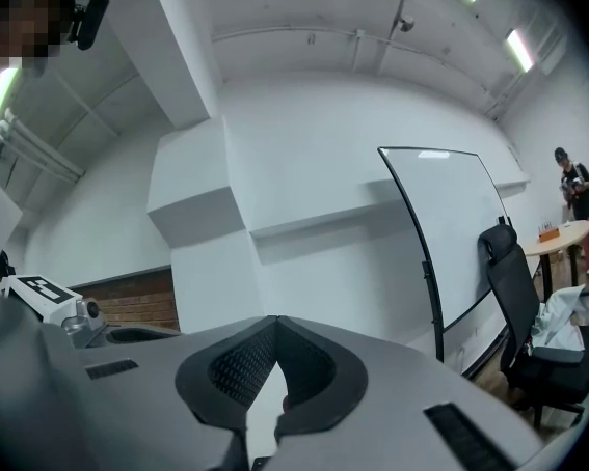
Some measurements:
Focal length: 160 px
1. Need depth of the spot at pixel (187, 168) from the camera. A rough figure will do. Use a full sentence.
The spot at pixel (187, 168) has a depth from the camera of 575 millimetres.
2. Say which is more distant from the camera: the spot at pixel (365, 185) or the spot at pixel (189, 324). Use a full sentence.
Ranking the spot at pixel (365, 185) and the spot at pixel (189, 324) by depth, the farther comes out as the spot at pixel (365, 185).
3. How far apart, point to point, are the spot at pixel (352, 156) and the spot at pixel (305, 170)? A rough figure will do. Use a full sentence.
The real-world distance between the spot at pixel (352, 156) and the spot at pixel (305, 170) is approximately 310 millimetres.
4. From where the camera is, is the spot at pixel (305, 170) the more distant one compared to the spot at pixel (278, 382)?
yes
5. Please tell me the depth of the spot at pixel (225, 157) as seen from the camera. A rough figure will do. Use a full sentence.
Measured from the camera, the spot at pixel (225, 157) is 596 millimetres away.
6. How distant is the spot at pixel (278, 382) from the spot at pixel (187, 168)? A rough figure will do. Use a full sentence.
Taking depth into account, the spot at pixel (187, 168) and the spot at pixel (278, 382) are 1013 millimetres apart.
